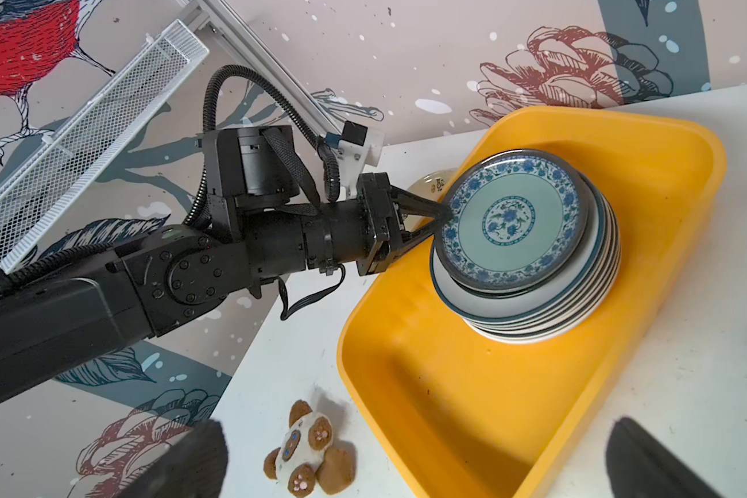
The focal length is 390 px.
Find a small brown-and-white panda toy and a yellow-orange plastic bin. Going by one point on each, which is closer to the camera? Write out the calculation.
Small brown-and-white panda toy: at (306, 464), depth ≈ 40.3 cm
Yellow-orange plastic bin: at (474, 409), depth ≈ 36.3 cm
Compare the depths: 36.3 < 40.3
Closer: yellow-orange plastic bin
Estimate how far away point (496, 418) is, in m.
0.347
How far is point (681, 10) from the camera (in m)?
0.386
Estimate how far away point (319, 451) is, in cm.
40.8
